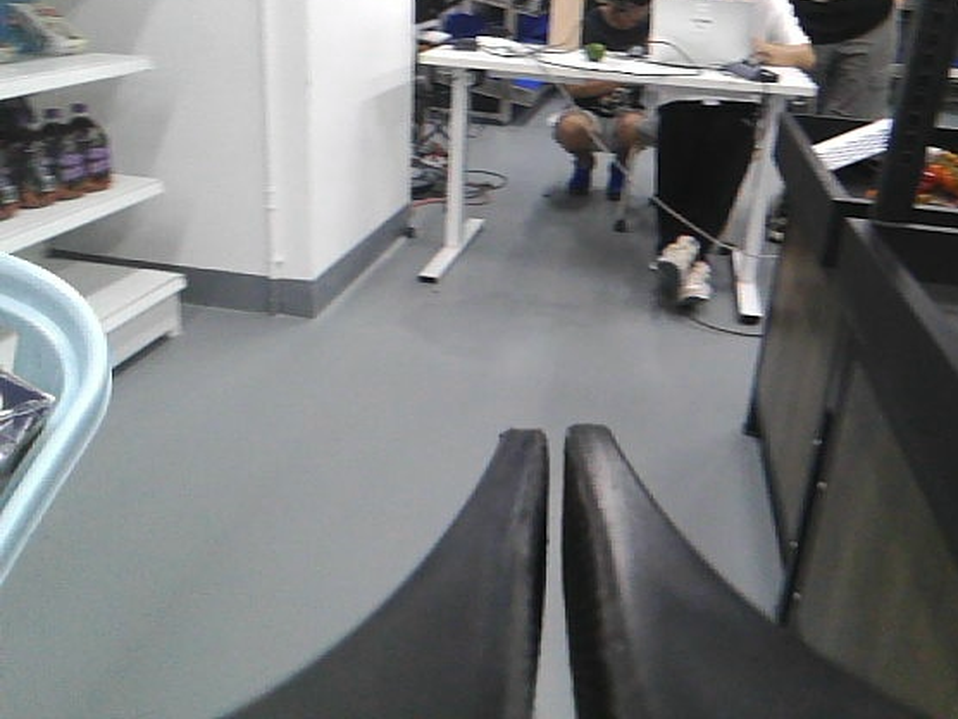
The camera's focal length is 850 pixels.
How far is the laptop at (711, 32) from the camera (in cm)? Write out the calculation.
Real span: about 31.3 cm
Edge pixels: (651, 28), (751, 35)
Span in pixels = sqrt((751 - 651)^2 + (35 - 28)^2) = 100 px
Distance from the camera = focal length * real span / span in pixels = 850 * 31.3 / 100 = 266.1 cm
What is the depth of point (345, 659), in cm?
6.7
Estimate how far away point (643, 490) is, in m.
0.10
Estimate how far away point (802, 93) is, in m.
2.56
